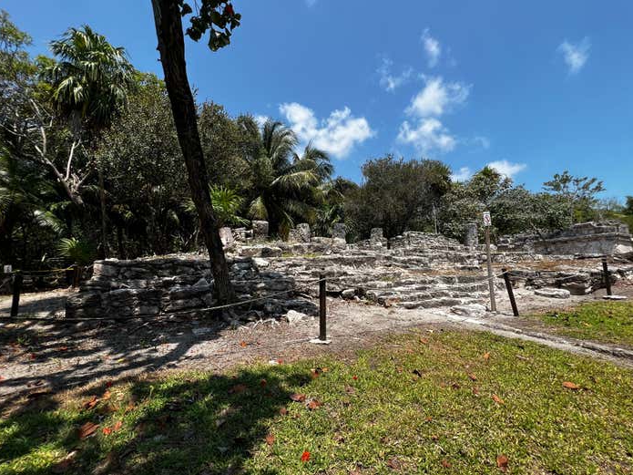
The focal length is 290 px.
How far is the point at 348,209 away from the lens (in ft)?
82.2

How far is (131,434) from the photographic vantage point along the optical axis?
238 centimetres

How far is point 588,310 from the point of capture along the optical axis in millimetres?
6308

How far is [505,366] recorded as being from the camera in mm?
3537

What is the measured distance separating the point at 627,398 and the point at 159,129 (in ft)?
43.8

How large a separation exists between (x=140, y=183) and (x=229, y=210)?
4292 mm

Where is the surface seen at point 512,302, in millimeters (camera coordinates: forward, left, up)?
(6222, -4295, -1417)

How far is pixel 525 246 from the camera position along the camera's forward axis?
63.7ft

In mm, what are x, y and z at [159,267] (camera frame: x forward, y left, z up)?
(6745, 3637, -702)

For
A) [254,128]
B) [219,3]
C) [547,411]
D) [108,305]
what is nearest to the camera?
[547,411]

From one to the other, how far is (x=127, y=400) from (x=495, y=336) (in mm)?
5155

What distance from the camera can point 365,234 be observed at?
25.4 m

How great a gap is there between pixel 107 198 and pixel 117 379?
1475 cm

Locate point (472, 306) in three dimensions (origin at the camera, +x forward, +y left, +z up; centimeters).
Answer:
(708, -388, -172)

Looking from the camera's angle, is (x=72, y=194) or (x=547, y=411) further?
(x=72, y=194)

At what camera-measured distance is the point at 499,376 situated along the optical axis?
10.7 feet

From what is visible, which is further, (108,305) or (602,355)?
(108,305)

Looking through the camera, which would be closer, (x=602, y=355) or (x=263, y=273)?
(x=602, y=355)

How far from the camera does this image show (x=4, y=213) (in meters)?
11.5

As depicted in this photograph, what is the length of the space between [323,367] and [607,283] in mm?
9244

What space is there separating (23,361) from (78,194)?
432 inches

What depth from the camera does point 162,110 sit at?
36.5 feet

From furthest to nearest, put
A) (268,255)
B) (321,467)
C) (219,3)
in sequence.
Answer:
1. (268,255)
2. (219,3)
3. (321,467)
